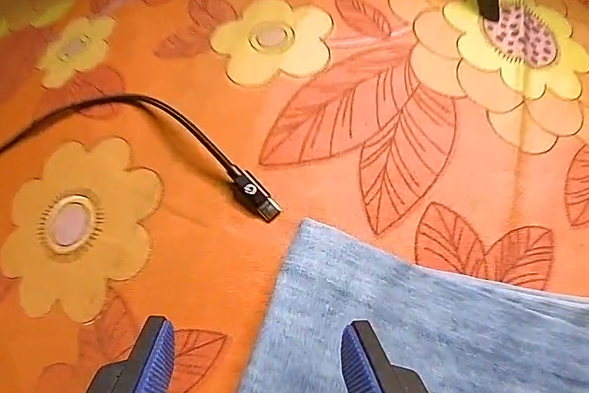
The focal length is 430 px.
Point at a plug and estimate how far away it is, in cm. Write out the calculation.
Location: (249, 190)
Edge pixels: (231, 174), (275, 218)
Apparent span = sqrt((275 - 231)**2 + (218 - 174)**2) = 62 px
Actual span ~ 2.9 cm
Distance from the camera = focal length * actual span / apparent span = 430 * 2.9 / 62 = 20.1 cm
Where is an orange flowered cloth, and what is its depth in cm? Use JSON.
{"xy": [566, 146], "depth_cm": 18.2}
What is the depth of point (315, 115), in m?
0.211
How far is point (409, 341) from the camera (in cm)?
15.0
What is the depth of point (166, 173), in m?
0.214
